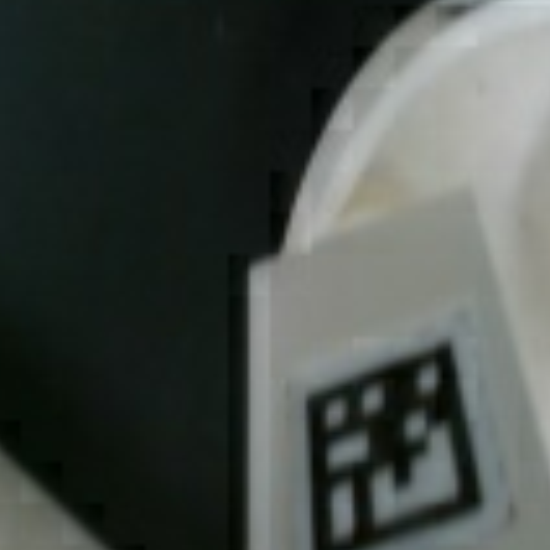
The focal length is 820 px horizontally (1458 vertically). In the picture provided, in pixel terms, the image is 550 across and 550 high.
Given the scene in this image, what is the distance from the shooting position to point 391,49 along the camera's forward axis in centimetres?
15.6

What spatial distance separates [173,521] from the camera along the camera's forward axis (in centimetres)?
17.7

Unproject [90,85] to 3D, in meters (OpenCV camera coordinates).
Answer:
(-0.035, -0.021, 0.165)

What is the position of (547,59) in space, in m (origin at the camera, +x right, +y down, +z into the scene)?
(0.053, -0.024, 0.155)

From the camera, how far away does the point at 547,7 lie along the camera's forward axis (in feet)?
0.443

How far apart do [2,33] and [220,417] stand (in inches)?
2.33

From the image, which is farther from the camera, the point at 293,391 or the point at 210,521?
the point at 210,521

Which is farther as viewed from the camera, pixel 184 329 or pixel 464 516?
pixel 184 329

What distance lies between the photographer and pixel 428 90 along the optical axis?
15.7 centimetres

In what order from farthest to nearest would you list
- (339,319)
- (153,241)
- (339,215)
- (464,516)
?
(153,241) → (339,215) → (339,319) → (464,516)

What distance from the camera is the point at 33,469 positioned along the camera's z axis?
175mm

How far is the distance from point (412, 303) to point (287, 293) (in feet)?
0.064

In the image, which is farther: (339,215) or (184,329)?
(184,329)

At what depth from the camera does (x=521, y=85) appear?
15.7 cm

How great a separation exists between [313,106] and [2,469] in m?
0.075

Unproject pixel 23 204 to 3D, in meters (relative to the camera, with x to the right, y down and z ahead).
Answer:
(-0.049, -0.008, 0.168)

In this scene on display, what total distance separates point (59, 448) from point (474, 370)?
0.331 feet

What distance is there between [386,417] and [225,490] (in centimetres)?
7.8

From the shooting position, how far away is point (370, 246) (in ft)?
0.406

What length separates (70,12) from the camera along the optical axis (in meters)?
0.163

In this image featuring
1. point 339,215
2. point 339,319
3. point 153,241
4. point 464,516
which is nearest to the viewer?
point 464,516

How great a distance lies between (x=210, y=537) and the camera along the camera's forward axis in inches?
6.97
